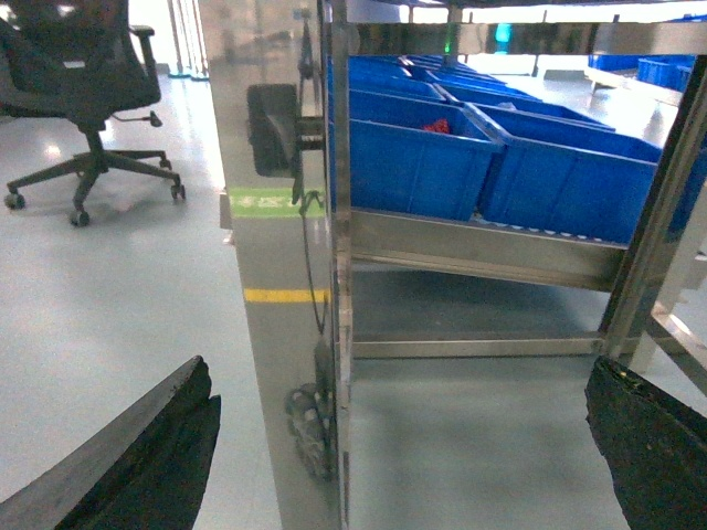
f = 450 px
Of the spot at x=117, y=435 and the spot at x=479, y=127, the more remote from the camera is the spot at x=479, y=127.
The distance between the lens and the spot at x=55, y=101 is 1.449 meters.
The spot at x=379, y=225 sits 0.842 meters from the camera.
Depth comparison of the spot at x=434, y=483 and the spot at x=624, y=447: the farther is the spot at x=434, y=483.
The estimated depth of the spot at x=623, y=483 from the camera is 0.088 meters.
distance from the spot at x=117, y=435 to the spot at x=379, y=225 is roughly 0.783 meters
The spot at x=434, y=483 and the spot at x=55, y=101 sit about 1.614 meters from each other.
